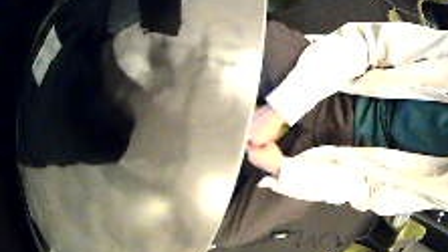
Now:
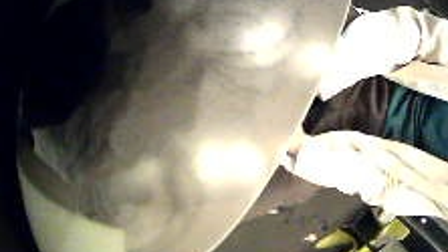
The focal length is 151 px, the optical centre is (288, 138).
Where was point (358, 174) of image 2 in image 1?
[341, 184]
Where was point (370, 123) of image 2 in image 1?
[341, 136]
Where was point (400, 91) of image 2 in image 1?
[362, 101]
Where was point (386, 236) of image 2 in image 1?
[403, 240]
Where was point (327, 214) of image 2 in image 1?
[338, 230]
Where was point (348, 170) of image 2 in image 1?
[329, 182]
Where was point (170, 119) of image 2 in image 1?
[161, 160]
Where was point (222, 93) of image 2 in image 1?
[188, 142]
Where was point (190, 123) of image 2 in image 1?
[173, 162]
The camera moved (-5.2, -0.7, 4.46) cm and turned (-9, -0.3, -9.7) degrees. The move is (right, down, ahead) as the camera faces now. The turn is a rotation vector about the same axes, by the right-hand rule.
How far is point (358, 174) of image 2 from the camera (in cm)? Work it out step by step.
Same point in image 1: (341, 184)
Lens distortion: too large to triangulate
Estimated depth ≈ 35.1 cm
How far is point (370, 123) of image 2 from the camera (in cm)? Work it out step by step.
Same point in image 1: (341, 136)
Lens distortion: too large to triangulate
Estimated depth ≈ 34.3 cm
